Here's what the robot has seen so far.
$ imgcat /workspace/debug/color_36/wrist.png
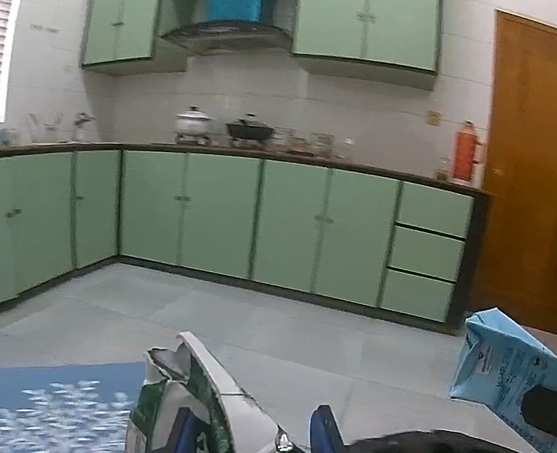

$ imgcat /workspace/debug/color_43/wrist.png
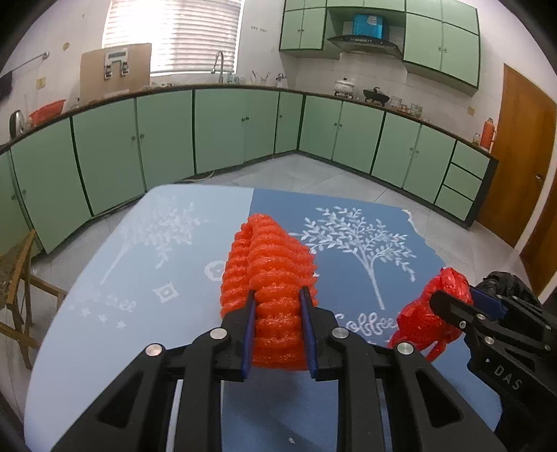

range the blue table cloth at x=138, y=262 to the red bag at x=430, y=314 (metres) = 0.3
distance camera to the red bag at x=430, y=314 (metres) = 0.1
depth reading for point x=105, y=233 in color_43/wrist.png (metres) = 1.0
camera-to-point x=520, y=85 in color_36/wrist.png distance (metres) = 2.2
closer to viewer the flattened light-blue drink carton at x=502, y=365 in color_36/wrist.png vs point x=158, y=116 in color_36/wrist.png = flattened light-blue drink carton at x=502, y=365 in color_36/wrist.png
